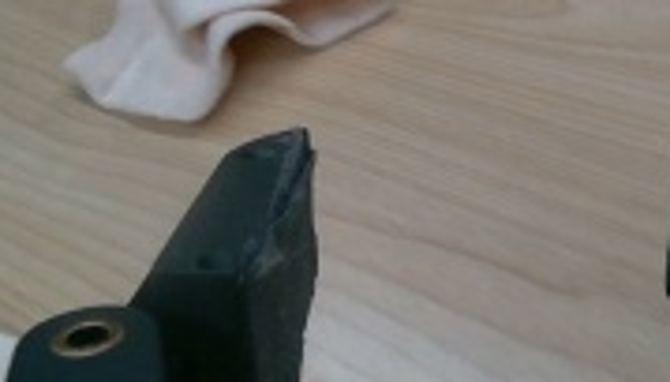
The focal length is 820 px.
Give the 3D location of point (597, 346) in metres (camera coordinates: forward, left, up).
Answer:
(0.177, -0.058, -0.035)

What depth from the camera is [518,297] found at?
19.0 cm

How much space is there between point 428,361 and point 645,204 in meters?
0.067

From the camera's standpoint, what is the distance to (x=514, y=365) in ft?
0.591

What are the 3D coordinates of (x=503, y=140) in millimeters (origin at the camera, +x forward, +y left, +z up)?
(222, -47, 14)

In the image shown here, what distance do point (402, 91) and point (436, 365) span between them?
91mm

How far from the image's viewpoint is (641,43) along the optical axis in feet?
0.764

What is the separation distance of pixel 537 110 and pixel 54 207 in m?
0.143

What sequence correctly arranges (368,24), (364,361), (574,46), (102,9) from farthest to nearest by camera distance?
(102,9) > (368,24) > (574,46) > (364,361)

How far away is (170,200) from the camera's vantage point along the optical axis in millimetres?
239

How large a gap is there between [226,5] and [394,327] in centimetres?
12.2

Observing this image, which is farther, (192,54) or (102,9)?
(102,9)

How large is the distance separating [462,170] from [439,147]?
11 millimetres

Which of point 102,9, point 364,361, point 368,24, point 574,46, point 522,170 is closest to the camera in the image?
point 364,361

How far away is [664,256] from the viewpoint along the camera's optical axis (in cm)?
18.7

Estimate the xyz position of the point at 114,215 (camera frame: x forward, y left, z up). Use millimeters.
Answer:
(241, 62, -7)

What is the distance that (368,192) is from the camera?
0.729 feet

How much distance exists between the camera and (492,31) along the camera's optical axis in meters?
0.251

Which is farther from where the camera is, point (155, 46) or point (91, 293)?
point (155, 46)

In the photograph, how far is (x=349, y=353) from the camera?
0.193 m

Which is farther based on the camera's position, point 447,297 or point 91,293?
point 91,293

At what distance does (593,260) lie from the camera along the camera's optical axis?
0.191m
